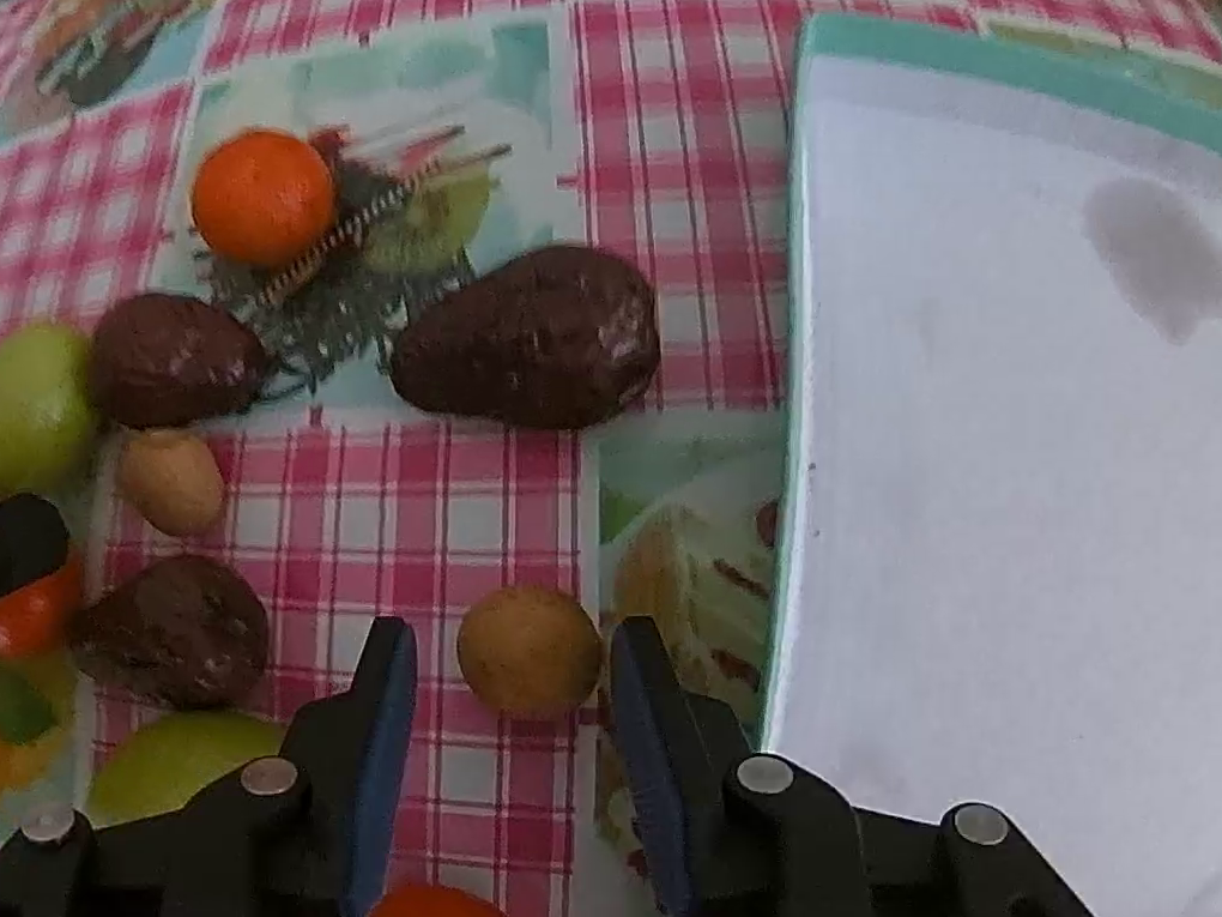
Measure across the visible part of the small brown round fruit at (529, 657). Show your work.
Actual size ≈ 2.4 cm
Edges: (529, 585), (529, 721)
Size in the image = 721 - 585 = 136 px
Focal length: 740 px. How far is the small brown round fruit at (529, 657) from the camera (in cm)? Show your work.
Depth = focal length * actual size / size in the image = 740 * 2.4 / 136 = 13.1 cm
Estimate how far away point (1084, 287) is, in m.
0.134
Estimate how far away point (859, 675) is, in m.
0.125
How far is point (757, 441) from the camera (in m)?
0.145
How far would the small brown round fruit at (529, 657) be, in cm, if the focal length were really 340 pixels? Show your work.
Depth = focal length * actual size / size in the image = 340 * 2.4 / 136 = 6.0 cm
